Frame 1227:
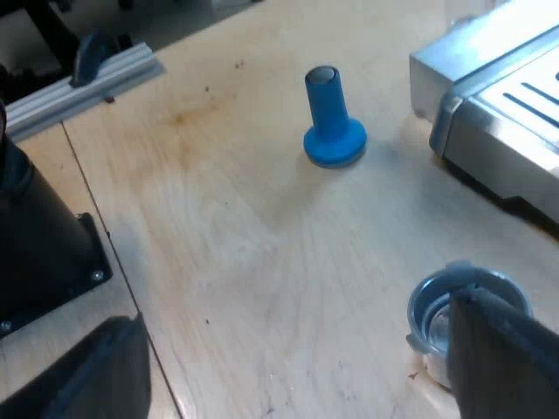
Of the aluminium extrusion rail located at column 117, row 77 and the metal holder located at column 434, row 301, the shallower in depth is the metal holder.
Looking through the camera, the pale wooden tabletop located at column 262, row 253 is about 14.9 inches away.
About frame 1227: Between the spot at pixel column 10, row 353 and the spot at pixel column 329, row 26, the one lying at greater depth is the spot at pixel column 329, row 26.
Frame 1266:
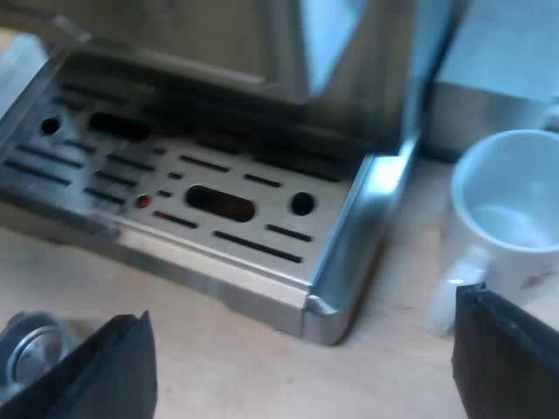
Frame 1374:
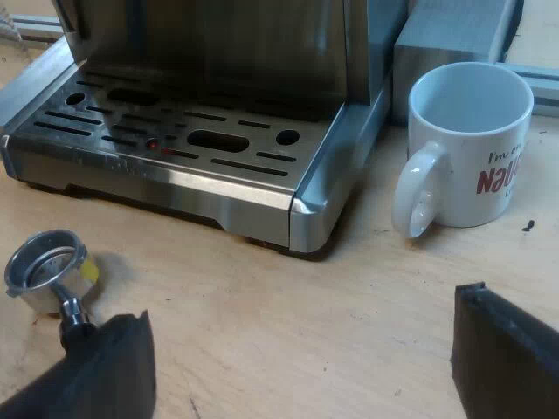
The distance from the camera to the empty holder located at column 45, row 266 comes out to 16.8 inches.
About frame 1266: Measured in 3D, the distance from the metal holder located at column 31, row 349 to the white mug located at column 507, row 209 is 13.9 inches.
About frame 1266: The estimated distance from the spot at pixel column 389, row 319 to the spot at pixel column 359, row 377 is 1.8 inches.
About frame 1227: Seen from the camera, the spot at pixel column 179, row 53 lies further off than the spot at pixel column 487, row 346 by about 19.7 inches.
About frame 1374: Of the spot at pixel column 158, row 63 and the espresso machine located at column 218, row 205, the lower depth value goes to the espresso machine located at column 218, row 205.
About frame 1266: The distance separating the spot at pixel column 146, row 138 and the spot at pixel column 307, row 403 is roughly 9.0 inches.
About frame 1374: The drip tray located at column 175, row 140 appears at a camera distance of 17.6 inches.
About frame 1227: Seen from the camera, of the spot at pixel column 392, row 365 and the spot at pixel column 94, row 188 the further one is the spot at pixel column 94, row 188.
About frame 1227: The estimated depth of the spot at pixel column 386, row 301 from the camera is 13.0 inches.
